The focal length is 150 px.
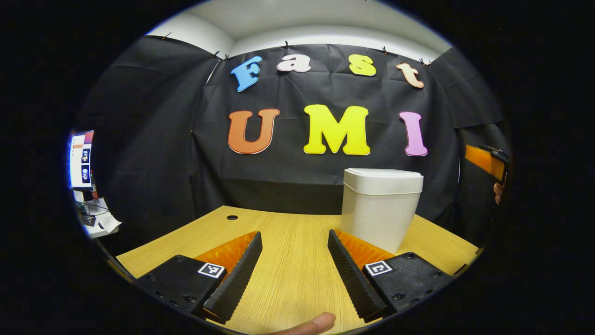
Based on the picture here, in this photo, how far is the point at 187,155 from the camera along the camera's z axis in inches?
27.16

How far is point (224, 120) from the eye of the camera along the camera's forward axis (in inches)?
27.59

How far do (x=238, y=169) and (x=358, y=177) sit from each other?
593 mm

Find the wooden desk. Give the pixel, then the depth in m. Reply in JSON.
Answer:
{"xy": [288, 251], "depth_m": 0.376}

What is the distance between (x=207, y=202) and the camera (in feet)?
2.414

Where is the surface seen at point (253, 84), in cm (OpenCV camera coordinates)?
(-24.2, -57.7, 69.2)

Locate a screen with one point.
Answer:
(81, 159)

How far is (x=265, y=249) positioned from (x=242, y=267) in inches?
13.65

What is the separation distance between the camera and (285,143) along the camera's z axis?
2.282 feet

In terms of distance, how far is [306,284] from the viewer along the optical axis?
0.238 meters

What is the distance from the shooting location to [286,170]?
691mm

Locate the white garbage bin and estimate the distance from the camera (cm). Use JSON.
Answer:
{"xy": [380, 208], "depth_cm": 26.9}

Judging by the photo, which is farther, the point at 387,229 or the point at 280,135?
the point at 280,135

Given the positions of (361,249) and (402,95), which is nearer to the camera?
(361,249)

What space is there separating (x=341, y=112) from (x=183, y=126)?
0.871 metres

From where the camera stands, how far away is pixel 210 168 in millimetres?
716

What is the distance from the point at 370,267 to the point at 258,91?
2.904ft

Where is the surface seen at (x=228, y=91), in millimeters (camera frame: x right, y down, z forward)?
(-400, -543, 693)

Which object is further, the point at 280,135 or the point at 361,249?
the point at 280,135

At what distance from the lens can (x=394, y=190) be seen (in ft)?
0.845
